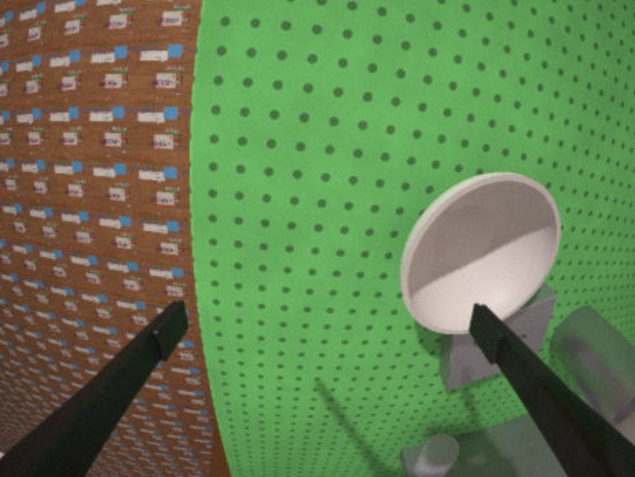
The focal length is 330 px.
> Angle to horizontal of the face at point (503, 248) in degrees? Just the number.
35
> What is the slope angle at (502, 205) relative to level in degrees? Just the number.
36
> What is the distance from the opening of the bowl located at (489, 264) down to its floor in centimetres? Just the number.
2.8
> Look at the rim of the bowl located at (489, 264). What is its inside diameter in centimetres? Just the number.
8.4
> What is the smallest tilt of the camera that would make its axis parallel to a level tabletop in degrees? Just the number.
61
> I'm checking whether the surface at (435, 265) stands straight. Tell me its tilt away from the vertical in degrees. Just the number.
58
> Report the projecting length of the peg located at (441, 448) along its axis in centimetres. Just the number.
5.0
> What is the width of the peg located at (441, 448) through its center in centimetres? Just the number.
3.3
